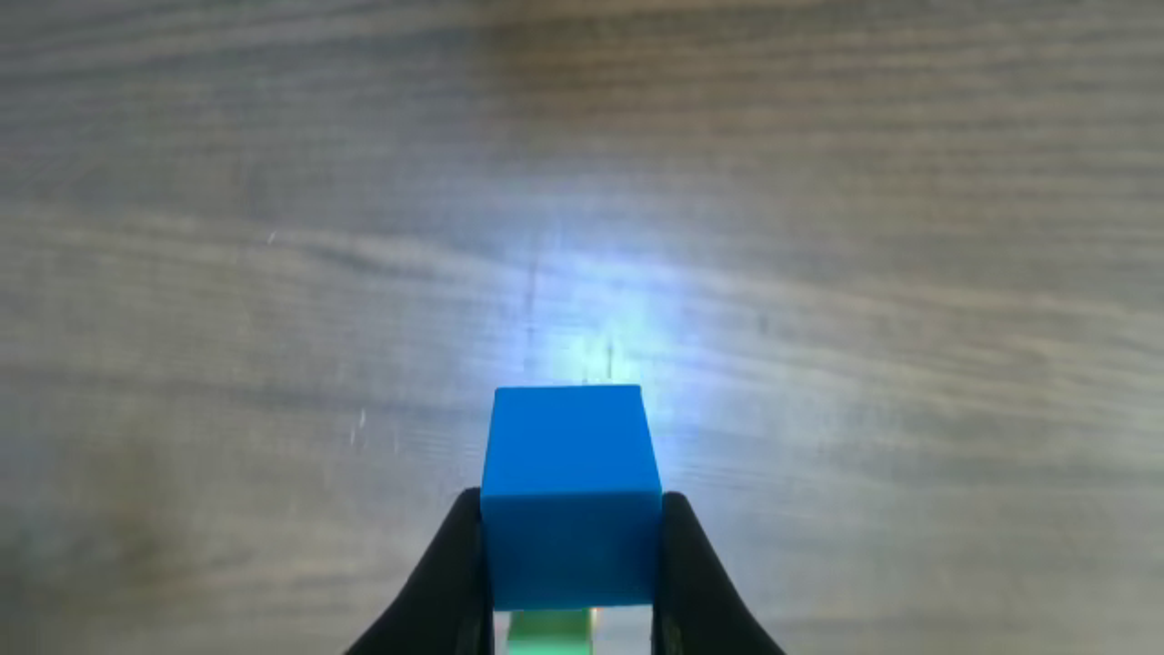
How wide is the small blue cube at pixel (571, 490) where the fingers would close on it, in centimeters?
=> 2.5 cm
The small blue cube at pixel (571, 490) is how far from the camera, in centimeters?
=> 8.3 cm
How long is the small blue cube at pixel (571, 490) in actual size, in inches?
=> 1.4 in
